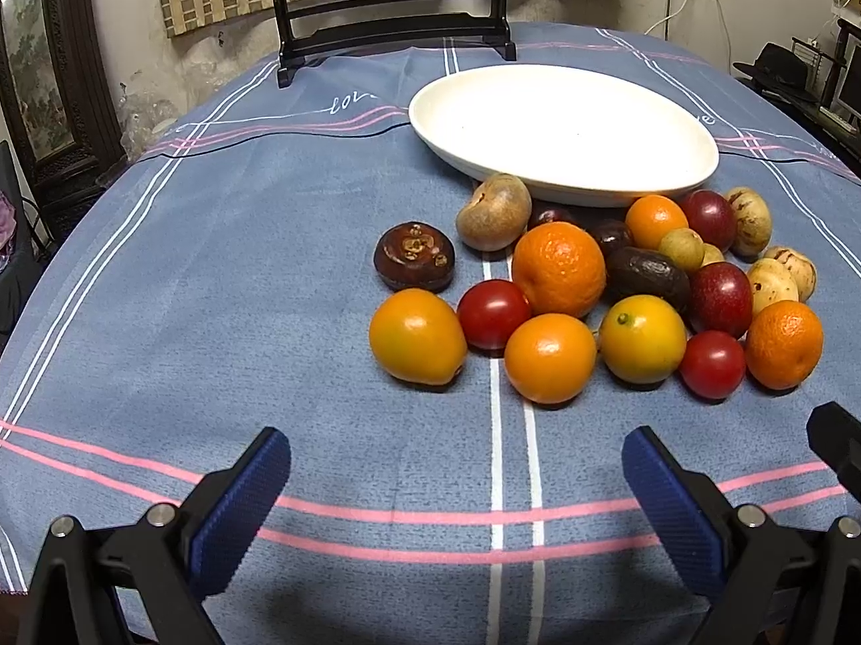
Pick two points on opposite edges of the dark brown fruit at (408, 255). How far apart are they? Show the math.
Physical size ≈ 4.1 cm
Edge pixels: (374, 254), (454, 258)
Size in pixels = √((454 - 374)² + (258 - 254)²) = 80 px
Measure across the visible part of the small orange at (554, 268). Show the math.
Physical size ≈ 4.3 cm
Edge pixels: (511, 264), (605, 273)
Size in pixels = √((605 - 511)² + (273 - 264)²) = 94 px
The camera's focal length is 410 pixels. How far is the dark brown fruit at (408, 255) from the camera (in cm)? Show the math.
Distance = focal length × physical size / size in pixels = 410 × 4.1 / 80 = 21.0 cm
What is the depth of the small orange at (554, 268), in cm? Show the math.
Distance = focal length × physical size / size in pixels = 410 × 4.3 / 94 = 18.8 cm
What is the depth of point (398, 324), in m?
0.157
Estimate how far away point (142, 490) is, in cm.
12.8
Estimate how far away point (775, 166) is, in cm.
30.9
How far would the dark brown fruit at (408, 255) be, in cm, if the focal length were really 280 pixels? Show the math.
Distance = focal length × physical size / size in pixels = 280 × 4.1 / 80 = 14.3 cm
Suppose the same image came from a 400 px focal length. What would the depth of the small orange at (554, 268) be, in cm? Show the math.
Distance = focal length × physical size / size in pixels = 400 × 4.3 / 94 = 18.3 cm
